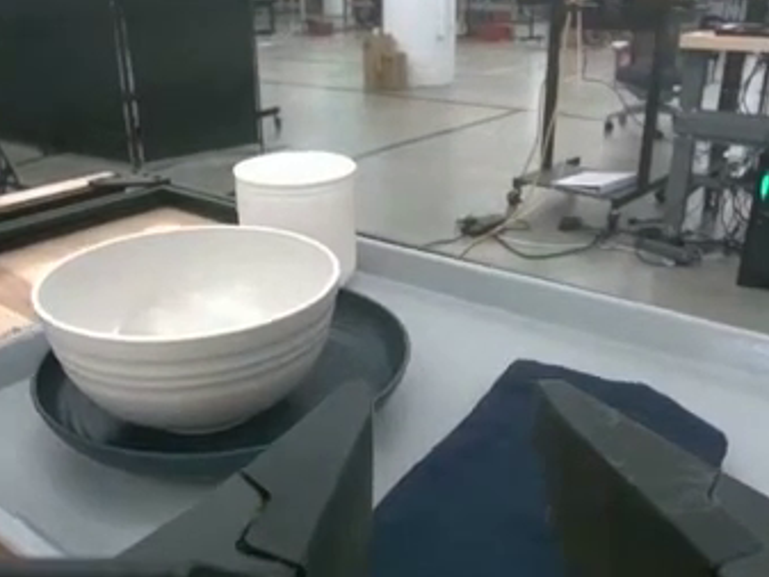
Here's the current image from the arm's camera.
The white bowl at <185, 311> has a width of 12.3 cm.
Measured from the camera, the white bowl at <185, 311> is 42.8 cm away.
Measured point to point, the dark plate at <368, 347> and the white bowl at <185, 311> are 10.7 cm apart.
